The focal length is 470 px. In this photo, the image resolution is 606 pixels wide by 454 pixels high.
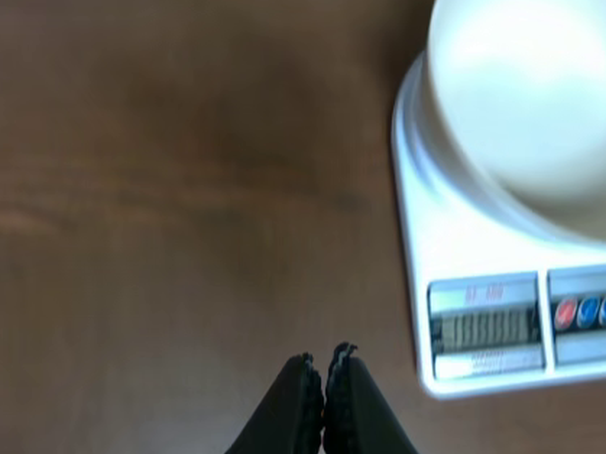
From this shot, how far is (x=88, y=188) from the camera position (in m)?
0.28

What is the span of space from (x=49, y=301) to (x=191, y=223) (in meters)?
0.09

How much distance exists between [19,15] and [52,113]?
0.07m

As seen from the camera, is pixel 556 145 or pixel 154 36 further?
pixel 154 36

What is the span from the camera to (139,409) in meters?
0.26

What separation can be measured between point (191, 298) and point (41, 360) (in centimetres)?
8.4

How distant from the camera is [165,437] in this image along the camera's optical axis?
256 mm

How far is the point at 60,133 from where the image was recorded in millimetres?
283

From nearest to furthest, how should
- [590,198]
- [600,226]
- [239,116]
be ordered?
1. [600,226]
2. [590,198]
3. [239,116]

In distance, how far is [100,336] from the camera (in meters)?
0.26

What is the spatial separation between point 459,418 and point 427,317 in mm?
64

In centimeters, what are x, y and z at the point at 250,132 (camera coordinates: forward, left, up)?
(29.1, 3.2, 5.9)

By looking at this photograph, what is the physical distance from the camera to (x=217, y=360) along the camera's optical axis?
26.5cm

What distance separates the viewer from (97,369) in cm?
26.0

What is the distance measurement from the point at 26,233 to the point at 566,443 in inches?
13.14

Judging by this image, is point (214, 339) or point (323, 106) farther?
point (323, 106)

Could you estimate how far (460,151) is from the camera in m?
0.19

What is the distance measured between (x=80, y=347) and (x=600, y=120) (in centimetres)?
32.3

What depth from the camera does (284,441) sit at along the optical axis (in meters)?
0.06

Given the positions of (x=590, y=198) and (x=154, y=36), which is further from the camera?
(x=154, y=36)

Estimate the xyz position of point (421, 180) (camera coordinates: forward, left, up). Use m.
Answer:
(0.267, -0.069, 0.027)

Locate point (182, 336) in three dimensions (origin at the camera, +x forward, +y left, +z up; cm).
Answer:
(26.6, 6.6, -6.1)

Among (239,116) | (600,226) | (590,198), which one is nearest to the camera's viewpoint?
(600,226)
